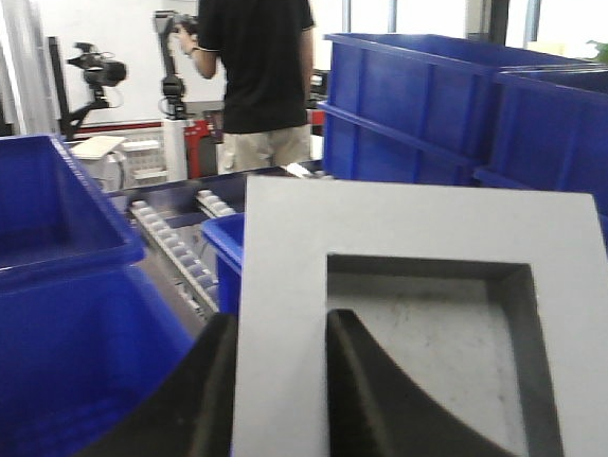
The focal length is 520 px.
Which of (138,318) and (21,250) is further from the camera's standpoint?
(21,250)

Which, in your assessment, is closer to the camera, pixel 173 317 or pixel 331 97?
pixel 173 317

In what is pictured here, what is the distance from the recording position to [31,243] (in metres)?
0.888

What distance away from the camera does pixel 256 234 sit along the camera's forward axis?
12.8cm

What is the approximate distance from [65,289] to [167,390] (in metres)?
0.473

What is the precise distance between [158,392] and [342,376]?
0.036 m

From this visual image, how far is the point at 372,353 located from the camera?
0.098m

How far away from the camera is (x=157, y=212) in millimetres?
1135

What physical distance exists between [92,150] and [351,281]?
211.0cm

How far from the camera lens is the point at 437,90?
98.0 cm

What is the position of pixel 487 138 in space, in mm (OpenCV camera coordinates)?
(321, -158, 934)

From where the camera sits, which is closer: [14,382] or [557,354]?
[557,354]

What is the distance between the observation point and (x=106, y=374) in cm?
57.6

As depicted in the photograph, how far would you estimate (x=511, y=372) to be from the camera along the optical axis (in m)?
0.131

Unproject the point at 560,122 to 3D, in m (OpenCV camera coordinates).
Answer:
(0.372, -0.154, 0.780)

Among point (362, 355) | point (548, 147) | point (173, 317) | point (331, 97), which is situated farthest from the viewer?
point (331, 97)

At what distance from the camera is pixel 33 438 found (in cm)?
52.9

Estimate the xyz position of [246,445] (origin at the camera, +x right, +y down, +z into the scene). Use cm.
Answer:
(-1.2, 4.4, 10.8)

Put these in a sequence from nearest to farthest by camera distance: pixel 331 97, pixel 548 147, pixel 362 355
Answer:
pixel 362 355
pixel 548 147
pixel 331 97

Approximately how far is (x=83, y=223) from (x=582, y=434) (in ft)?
2.417

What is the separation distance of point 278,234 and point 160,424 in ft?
0.202

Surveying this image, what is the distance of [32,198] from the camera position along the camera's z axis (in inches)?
35.99

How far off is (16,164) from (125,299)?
0.497m
